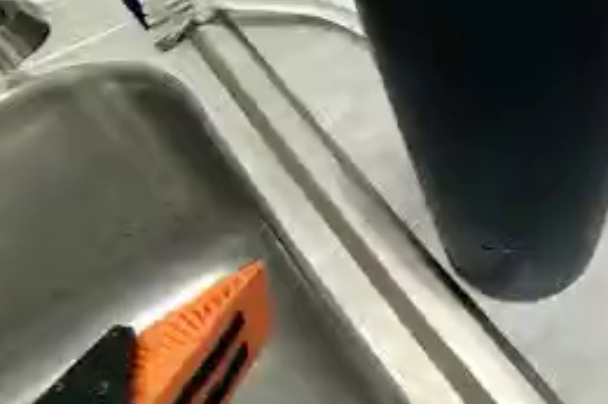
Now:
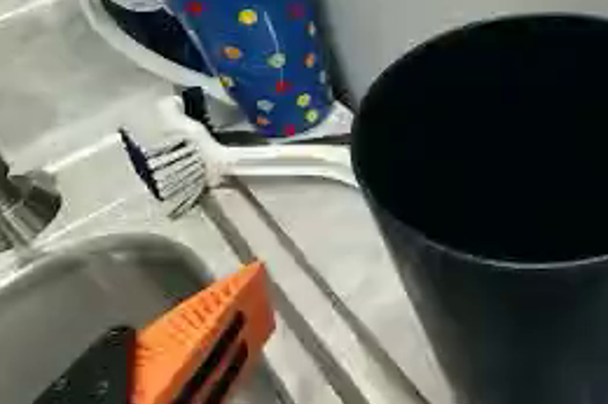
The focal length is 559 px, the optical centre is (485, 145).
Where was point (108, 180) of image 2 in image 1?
[96, 12]
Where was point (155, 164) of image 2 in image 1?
out of view
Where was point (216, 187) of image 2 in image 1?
[205, 23]
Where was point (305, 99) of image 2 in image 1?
out of view
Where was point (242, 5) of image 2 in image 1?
out of view
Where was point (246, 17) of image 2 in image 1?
out of view
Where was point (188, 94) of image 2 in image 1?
out of view
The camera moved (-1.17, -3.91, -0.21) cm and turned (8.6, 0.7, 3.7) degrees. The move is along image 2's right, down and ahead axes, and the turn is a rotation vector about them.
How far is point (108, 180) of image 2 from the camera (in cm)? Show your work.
In image 1: (96, 12)
Lens distortion: small
With the camera's turn undone = (96, 12) rotated by (-8.6, -0.7, -3.7) degrees = (89, 122)
Parallax in y = 122 − 180 = -58 px
Pixels from centre = 122 − 145 = -23 px
Depth = (focal length × move down − pixels from centre × move ahead) ÷ parallax = (559 × (-3.91) − (-23) × (-0.21)) ÷ (-58) = (-2185.69 − 4.83) ÷ (-58) = -2190.52 ÷ (-58) = 37.8 cm
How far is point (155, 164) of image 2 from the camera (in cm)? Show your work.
In image 1: out of view, so can't triangulate
Depth by eye ≈ 31.6 cm
